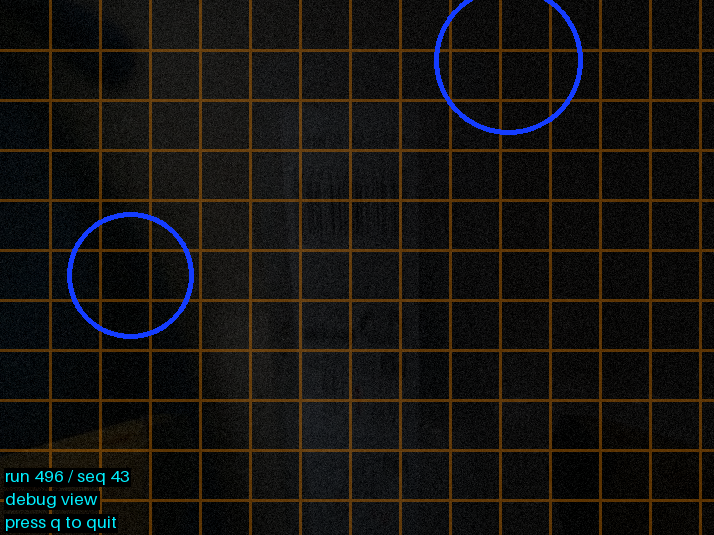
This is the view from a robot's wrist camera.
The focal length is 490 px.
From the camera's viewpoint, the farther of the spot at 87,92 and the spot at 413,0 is the spot at 87,92.
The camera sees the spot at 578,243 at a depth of 10cm.
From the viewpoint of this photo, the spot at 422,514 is 10cm away.
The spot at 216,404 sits 13cm from the camera.
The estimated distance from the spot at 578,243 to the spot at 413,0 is 6cm.
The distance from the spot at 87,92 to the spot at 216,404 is 8cm.
